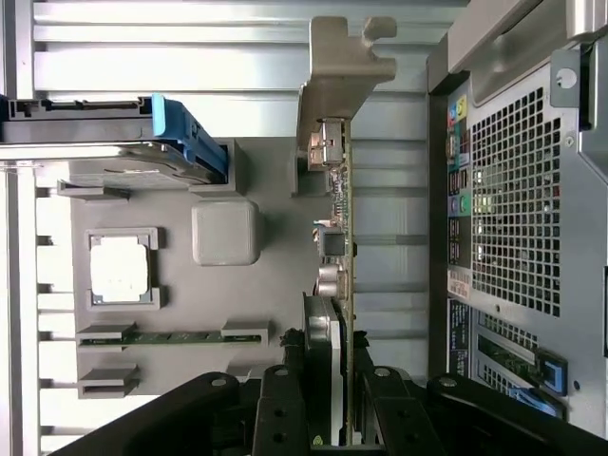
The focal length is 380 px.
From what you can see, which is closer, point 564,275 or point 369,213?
point 564,275

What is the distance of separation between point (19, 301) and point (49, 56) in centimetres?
20.9

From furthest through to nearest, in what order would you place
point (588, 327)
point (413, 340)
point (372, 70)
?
point (413, 340) > point (588, 327) > point (372, 70)

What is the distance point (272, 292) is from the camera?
1.027 ft

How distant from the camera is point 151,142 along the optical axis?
15.7 centimetres

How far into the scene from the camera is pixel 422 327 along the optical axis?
0.316m

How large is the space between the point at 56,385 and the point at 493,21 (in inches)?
16.46

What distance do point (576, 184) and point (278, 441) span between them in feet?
0.529

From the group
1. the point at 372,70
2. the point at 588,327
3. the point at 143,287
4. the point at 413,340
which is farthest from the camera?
the point at 413,340

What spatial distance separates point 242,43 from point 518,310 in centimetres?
28.3

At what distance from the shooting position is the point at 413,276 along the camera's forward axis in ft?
1.034

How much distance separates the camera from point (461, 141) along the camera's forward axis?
270 millimetres

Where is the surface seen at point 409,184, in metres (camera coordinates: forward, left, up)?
(0.314, -0.089, 0.040)

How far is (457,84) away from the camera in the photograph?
0.270 m

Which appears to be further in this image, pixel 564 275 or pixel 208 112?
pixel 208 112

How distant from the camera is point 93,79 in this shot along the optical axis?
0.312m

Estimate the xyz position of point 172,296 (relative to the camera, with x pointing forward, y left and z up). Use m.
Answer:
(0.311, 0.109, -0.054)

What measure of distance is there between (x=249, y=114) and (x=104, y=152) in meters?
0.171

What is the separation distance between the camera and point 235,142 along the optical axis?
0.273m

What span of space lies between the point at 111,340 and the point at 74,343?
2.17 inches

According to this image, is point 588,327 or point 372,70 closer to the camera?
point 372,70

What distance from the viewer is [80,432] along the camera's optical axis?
0.321 metres

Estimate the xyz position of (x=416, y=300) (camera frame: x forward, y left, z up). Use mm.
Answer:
(316, -96, -58)
